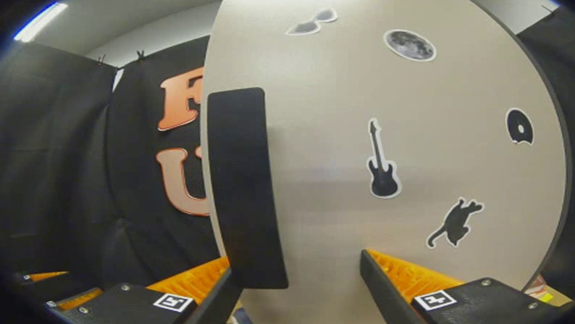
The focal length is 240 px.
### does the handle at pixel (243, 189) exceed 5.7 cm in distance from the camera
yes

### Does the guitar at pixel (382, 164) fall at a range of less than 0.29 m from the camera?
yes

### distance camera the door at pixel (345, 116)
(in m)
0.165 m

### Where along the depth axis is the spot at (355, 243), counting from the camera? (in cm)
15.8 cm

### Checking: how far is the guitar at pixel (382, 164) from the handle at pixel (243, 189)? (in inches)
4.0 in

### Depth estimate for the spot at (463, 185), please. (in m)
0.154 m

